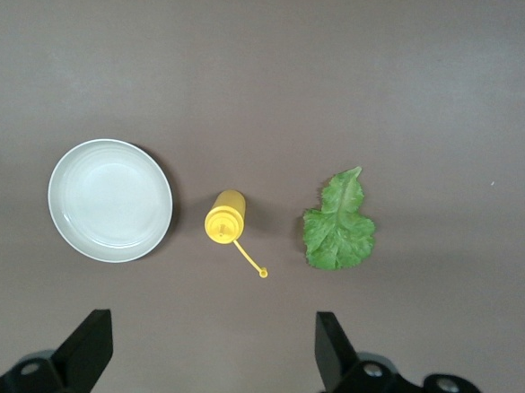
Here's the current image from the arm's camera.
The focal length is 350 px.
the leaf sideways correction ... 16.9 centimeters right
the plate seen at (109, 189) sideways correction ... 19.7 centimeters left
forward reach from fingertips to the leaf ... 37.4 centimeters
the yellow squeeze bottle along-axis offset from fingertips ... 24.9 centimeters
